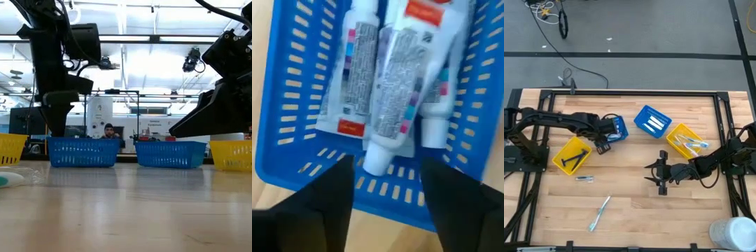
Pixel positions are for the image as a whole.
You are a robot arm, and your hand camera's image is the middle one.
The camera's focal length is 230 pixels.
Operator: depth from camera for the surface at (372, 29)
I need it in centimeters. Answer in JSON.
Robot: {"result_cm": 13.3}
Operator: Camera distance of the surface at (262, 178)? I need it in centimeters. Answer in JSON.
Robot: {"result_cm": 11.6}
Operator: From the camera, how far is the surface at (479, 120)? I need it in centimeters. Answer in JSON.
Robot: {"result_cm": 10.7}
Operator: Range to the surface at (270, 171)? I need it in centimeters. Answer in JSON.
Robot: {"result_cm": 11.9}
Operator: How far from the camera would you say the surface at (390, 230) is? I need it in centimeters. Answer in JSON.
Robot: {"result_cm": 16.9}
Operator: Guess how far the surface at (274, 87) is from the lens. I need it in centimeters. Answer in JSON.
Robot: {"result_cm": 11.7}
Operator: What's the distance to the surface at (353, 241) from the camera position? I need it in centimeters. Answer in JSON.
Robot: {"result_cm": 17.5}
